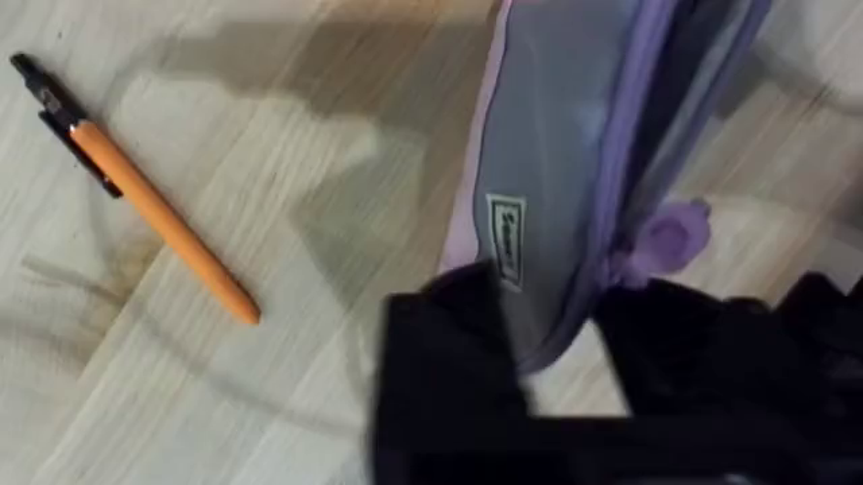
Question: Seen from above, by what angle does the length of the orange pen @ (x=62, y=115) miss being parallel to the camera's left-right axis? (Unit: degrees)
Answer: 55 degrees

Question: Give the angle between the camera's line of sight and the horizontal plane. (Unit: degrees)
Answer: 73 degrees

